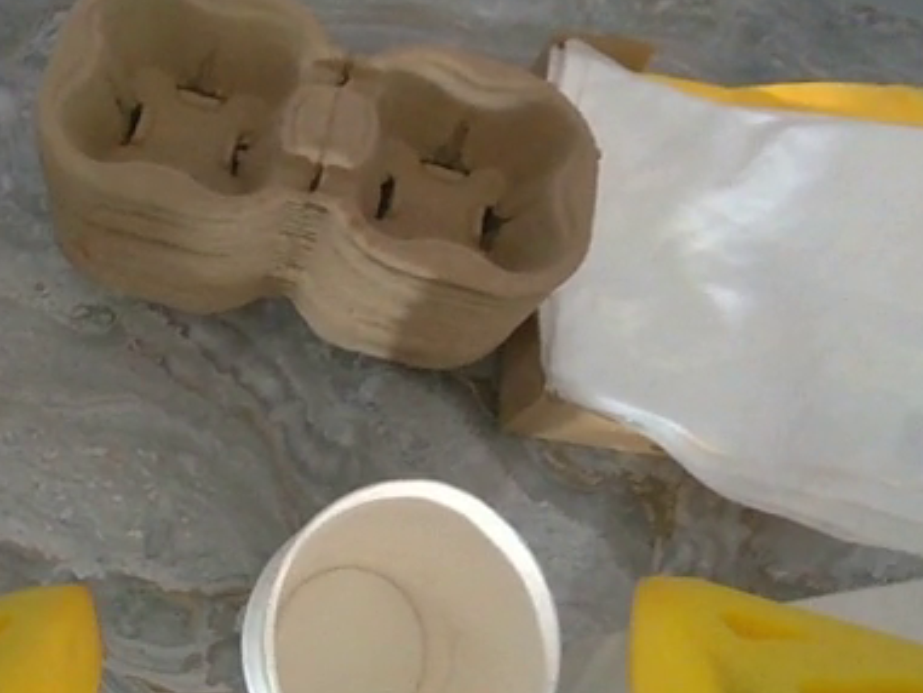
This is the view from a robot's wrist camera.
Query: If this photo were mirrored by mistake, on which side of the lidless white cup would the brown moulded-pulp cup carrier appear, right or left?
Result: right
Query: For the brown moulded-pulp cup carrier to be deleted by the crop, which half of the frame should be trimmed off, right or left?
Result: left
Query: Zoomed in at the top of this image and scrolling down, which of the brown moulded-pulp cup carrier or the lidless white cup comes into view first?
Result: the brown moulded-pulp cup carrier
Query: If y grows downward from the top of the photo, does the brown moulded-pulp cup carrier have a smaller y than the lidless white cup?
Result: yes
